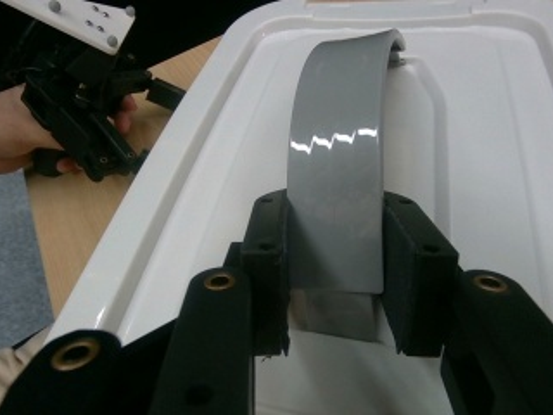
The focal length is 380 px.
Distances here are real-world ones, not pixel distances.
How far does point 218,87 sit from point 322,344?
0.17 metres

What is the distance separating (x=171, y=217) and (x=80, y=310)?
0.06m

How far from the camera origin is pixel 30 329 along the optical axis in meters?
0.98

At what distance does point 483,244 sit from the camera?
0.15 meters

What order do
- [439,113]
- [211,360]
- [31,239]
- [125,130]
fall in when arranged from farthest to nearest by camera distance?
1. [31,239]
2. [125,130]
3. [439,113]
4. [211,360]

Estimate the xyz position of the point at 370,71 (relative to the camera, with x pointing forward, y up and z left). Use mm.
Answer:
(128, 47, -33)

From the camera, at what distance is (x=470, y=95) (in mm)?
199

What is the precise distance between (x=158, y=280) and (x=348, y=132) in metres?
0.11

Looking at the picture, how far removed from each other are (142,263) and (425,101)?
0.17m

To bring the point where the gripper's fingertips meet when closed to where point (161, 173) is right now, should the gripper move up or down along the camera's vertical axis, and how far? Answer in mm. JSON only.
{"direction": "up", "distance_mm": 24}

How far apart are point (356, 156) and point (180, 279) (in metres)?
0.10

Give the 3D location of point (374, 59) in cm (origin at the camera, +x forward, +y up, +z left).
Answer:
(13.4, 5.4, -3.5)

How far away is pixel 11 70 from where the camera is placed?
0.28 metres

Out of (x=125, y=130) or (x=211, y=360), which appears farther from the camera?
(x=125, y=130)

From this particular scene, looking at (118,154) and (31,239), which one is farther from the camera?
(31,239)

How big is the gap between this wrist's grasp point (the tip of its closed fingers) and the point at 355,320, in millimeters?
33

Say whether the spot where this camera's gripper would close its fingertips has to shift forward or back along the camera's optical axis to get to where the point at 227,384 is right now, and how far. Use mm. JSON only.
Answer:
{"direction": "back", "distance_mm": 62}

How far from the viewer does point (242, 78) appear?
245 mm

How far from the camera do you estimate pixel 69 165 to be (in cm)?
33.5

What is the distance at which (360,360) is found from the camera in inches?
4.88

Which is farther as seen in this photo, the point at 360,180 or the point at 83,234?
the point at 83,234

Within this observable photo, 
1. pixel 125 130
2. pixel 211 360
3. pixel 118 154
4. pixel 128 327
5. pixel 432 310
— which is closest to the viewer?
pixel 211 360

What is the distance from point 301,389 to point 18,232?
4.370 feet

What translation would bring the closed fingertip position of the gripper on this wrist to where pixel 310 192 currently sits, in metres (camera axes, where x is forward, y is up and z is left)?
(0.001, 0.011, 0.004)

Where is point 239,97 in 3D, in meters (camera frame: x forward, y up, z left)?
(0.235, 0.068, 0.023)

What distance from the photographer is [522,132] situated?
17.8 centimetres

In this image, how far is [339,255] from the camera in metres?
0.11
